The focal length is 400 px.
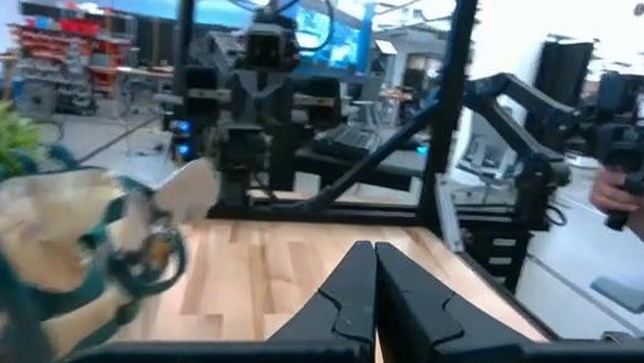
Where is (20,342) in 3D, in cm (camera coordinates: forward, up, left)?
(19.4, -7.6, 14.3)

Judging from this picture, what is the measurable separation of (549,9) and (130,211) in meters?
4.305

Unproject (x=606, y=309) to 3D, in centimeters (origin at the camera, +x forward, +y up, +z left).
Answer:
(200.0, -66.4, -147.1)

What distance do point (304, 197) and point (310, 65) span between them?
0.458 meters

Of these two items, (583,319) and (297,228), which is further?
(583,319)

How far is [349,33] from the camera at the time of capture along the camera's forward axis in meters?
1.305

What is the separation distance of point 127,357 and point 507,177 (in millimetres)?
3786

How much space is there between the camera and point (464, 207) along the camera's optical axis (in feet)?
2.783

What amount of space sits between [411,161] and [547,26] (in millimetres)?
3488

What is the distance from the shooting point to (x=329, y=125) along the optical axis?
0.507 meters

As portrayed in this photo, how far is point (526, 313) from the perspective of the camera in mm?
489

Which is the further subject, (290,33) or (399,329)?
(290,33)

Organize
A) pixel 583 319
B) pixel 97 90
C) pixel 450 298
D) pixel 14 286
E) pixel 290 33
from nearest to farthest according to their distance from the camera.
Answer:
pixel 450 298
pixel 14 286
pixel 290 33
pixel 583 319
pixel 97 90

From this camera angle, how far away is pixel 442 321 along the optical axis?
6.4cm

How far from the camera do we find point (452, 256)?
2.101 ft

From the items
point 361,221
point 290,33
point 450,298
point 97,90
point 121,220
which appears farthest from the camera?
point 97,90

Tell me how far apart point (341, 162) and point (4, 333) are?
0.823 meters

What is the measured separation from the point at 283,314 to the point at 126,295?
221 millimetres

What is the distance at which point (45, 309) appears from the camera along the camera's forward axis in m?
0.199

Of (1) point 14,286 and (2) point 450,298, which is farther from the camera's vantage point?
(1) point 14,286

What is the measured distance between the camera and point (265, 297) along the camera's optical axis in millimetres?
469

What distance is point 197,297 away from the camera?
0.455m

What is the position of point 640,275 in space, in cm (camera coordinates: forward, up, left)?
(75.7, -18.3, -62.6)
